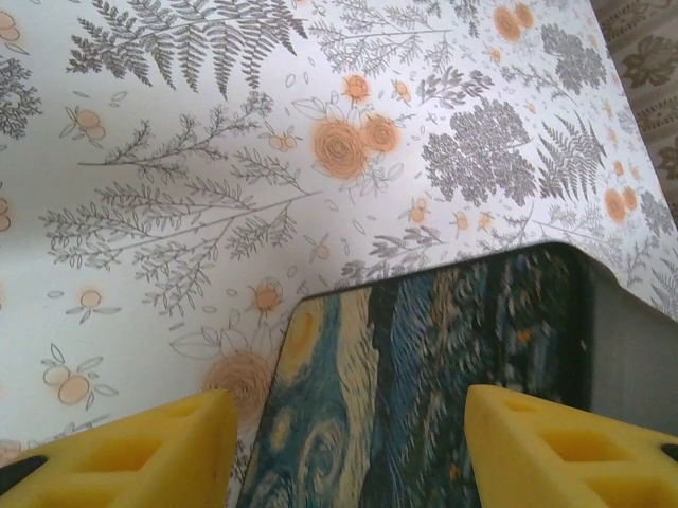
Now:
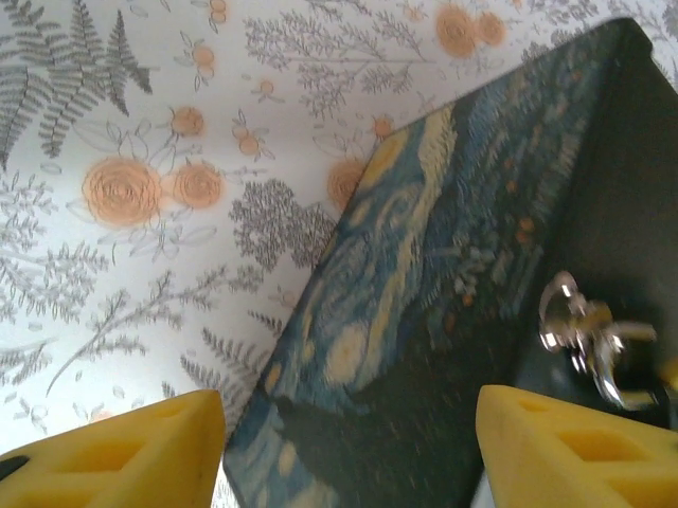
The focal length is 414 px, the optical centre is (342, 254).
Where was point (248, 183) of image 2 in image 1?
hidden
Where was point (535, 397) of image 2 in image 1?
on the gripper
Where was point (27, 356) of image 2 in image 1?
out of view
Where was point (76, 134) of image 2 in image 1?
out of view
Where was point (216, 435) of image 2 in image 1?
on the gripper
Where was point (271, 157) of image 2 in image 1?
[112, 393]
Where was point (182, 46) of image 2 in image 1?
out of view
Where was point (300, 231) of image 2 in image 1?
hidden
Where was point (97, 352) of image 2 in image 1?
out of view
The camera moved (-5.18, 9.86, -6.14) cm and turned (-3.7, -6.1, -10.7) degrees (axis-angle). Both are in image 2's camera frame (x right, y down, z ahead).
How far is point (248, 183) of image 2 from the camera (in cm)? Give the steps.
Same point in image 1: hidden, so can't triangulate
Depth by eye: about 26.6 cm
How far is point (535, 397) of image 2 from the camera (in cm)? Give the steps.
Same point in image 1: it moves with the camera, so can't triangulate
Depth by eye: about 8.2 cm
